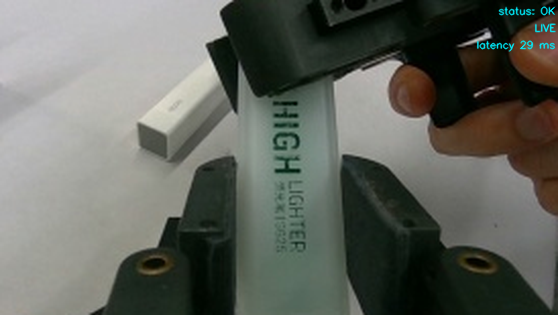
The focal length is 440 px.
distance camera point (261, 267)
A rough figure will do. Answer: Measured from the camera, point (261, 267) is 0.08 m away.
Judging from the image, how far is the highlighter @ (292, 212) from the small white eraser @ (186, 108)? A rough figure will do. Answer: distance from the highlighter @ (292, 212) to the small white eraser @ (186, 108) is roughly 0.15 m
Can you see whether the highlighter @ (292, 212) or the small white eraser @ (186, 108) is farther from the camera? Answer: Out of the highlighter @ (292, 212) and the small white eraser @ (186, 108), the one further from the camera is the small white eraser.
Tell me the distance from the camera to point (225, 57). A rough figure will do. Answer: Relative to the camera, point (225, 57) sits at a depth of 0.12 m.
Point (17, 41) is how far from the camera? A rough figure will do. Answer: The scene depth at point (17, 41) is 0.28 m.
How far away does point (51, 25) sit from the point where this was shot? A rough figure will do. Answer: From the look of it, point (51, 25) is 0.30 m from the camera.
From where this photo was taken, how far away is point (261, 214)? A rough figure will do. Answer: The camera sees point (261, 214) at a depth of 0.09 m.
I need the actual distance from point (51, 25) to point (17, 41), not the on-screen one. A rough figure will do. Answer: The distance separating point (51, 25) and point (17, 41) is roughly 0.03 m.
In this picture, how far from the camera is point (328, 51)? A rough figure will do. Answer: The estimated depth of point (328, 51) from the camera is 0.09 m.
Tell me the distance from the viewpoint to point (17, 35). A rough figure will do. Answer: The depth of point (17, 35) is 0.28 m.
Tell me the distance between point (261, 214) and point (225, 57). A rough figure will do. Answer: The direct distance between point (261, 214) and point (225, 57) works out to 0.05 m.
